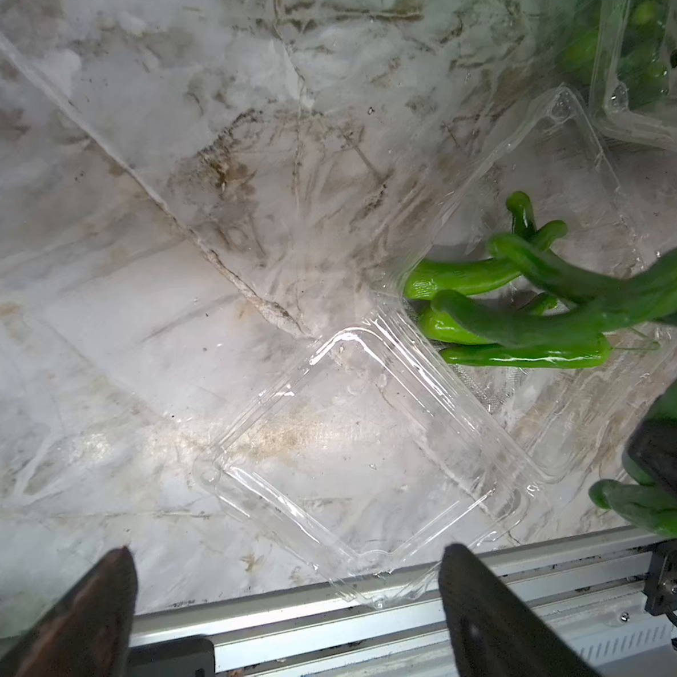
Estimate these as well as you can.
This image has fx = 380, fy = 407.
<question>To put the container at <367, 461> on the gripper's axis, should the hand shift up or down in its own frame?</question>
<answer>down</answer>
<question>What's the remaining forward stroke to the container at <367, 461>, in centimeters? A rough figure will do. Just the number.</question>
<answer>14</answer>
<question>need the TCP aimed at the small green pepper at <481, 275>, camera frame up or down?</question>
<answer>up</answer>
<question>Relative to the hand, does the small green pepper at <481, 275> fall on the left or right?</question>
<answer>right</answer>
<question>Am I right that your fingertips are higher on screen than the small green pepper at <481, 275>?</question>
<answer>no</answer>
